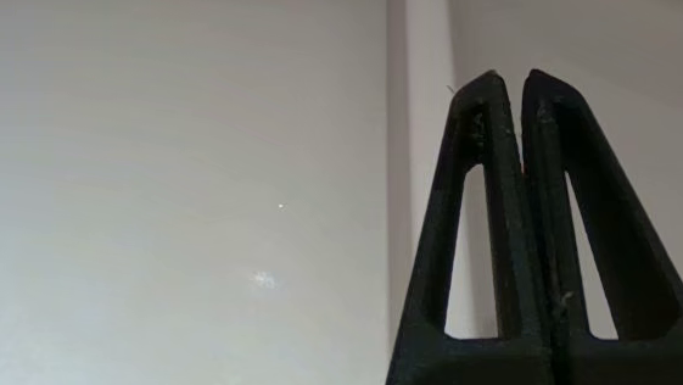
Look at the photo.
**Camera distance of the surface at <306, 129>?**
33.0 centimetres from the camera.

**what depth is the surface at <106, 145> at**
I'd say 32.8 centimetres.

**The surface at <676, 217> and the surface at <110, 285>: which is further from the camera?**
Probably the surface at <676, 217>.

